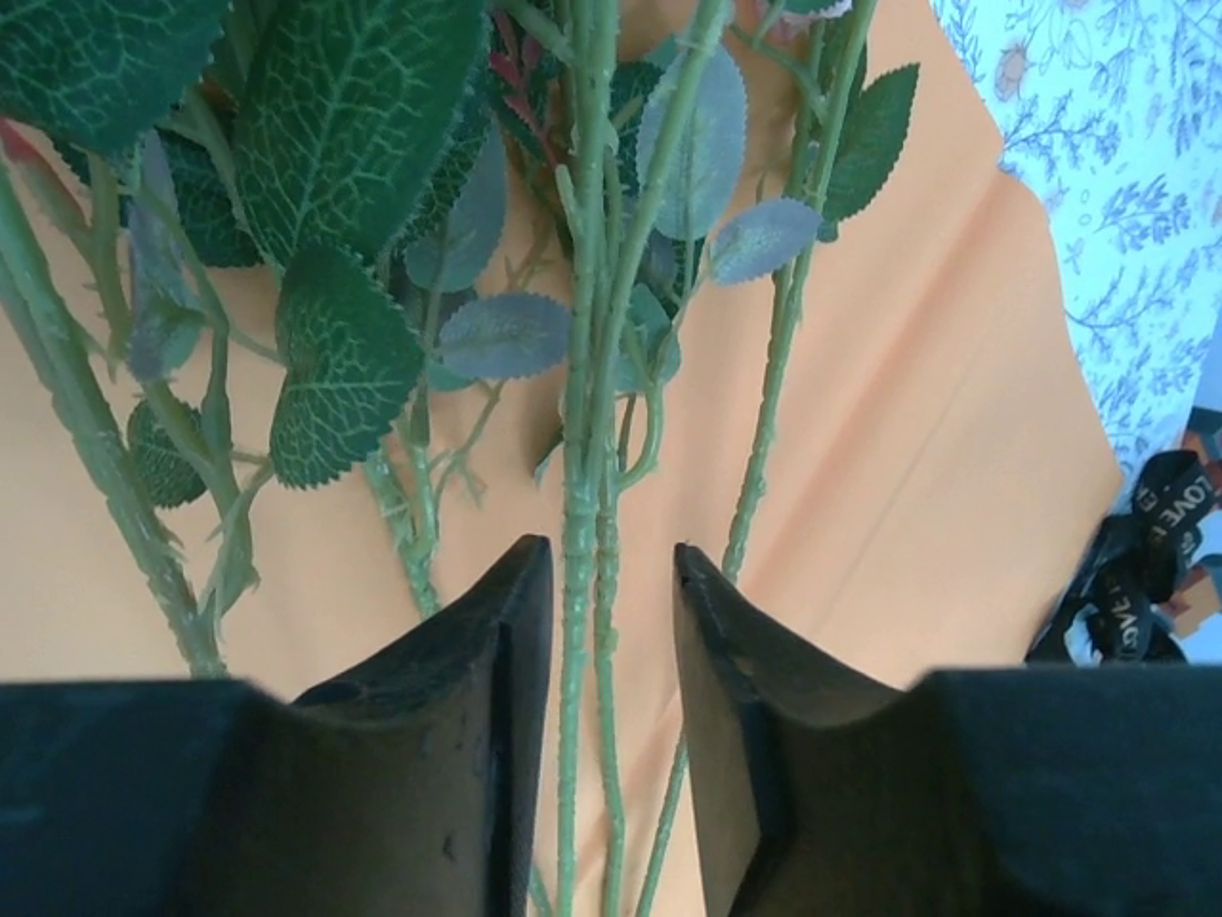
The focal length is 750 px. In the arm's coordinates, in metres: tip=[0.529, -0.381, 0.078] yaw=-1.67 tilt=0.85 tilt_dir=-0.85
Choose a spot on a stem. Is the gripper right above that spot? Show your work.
Stem: at (111, 459)
Going straight down, the gripper lands at: (478, 484)
Gap right in the image ≈ -0.078 m
Gap up in the image ≈ 0.029 m
Image right, in the arm's axes = (cos(yaw), sin(yaw)) = (cos(-1.67), sin(-1.67)) = (-0.099, -0.995)
Image up, in the arm's axes = (-sin(yaw), cos(yaw)) = (0.995, -0.099)
Move = gap right * image right + gap up * image up = -0.078 * (-0.099, -0.995) + 0.029 * (0.995, -0.099) = (0.037, 0.075) m
New position = tip + move = (0.529, -0.381) + (0.037, 0.075) = (0.566, -0.306) m
Distance to move = sqrt(0.037^2 + 0.075^2) = 0.084 m
Lined up (within 0.02 m)? 0.084 >= 0.02, so no
